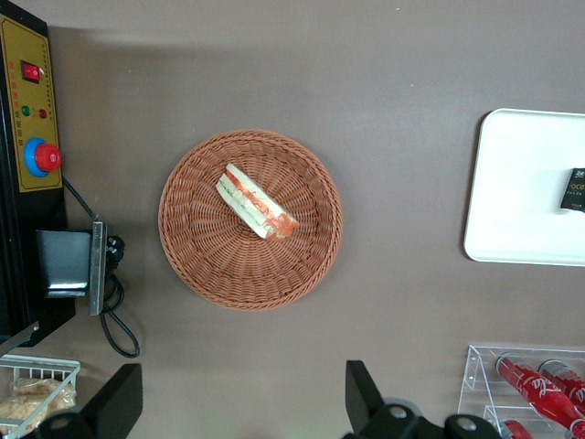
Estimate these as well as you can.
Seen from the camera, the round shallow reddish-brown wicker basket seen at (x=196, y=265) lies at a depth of 60.1 centimetres.
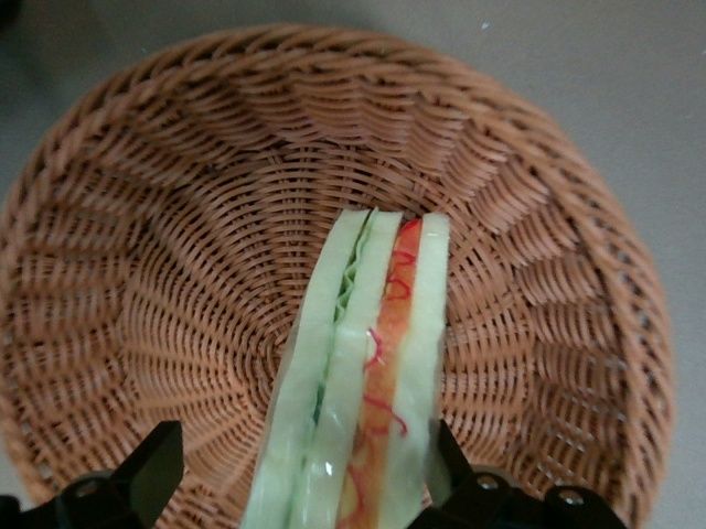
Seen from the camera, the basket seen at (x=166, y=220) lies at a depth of 22.0 centimetres.
